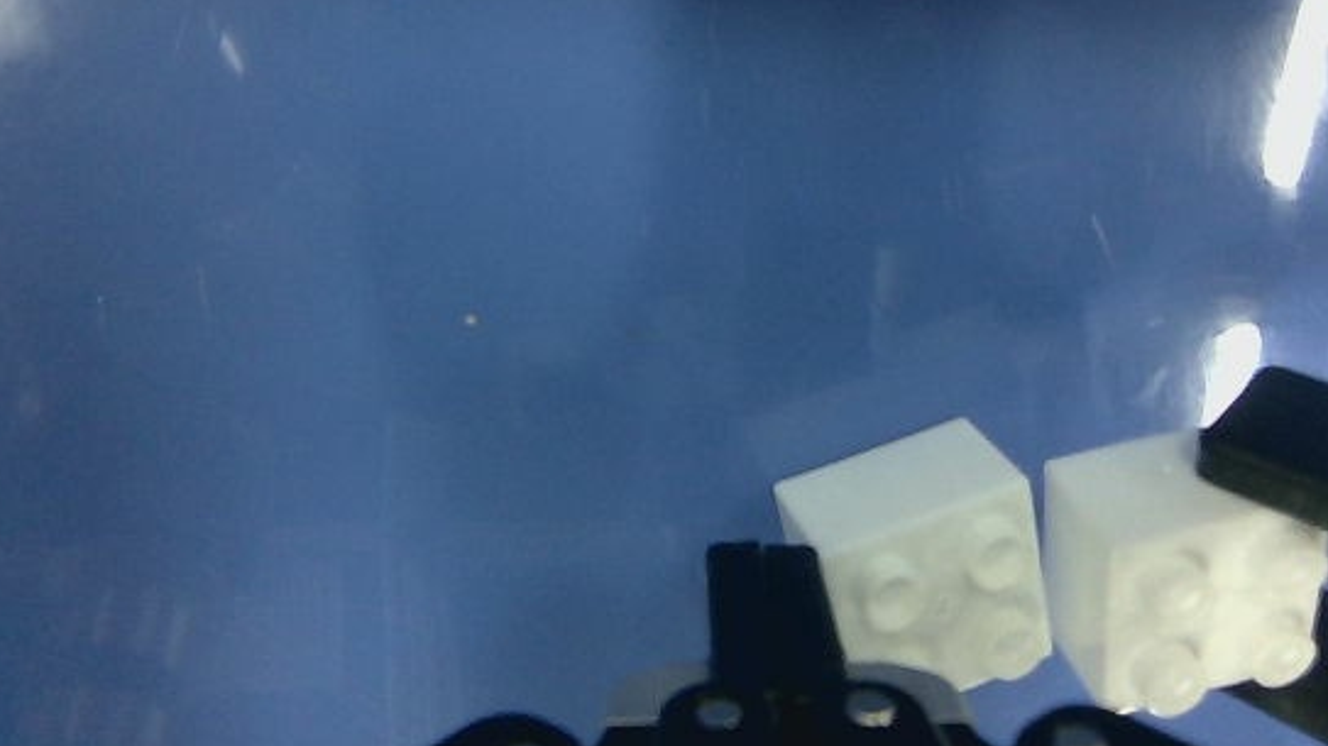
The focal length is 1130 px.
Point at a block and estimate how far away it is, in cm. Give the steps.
Pixel: (918, 524)
Endpoints: (885, 447), (967, 685)
Size in pixels = √((967 − 885)² + (685 − 447)²) = 252 px
Physical size ≈ 3.5 cm
Distance from the camera = focal length × physical size ÷ size in pixels = 1130 × 3.5 ÷ 252 = 15.7 cm
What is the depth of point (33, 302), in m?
0.135
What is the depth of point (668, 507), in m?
0.167
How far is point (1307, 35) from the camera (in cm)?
17.0
